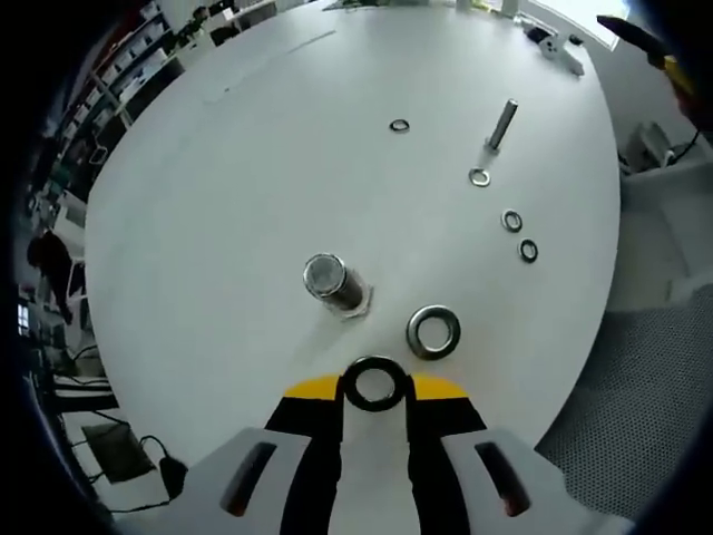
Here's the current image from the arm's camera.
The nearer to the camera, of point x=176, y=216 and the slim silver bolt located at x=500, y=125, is the slim silver bolt located at x=500, y=125.
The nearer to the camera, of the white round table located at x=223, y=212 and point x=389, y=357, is point x=389, y=357.
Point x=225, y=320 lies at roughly 16.4 cm from the camera.
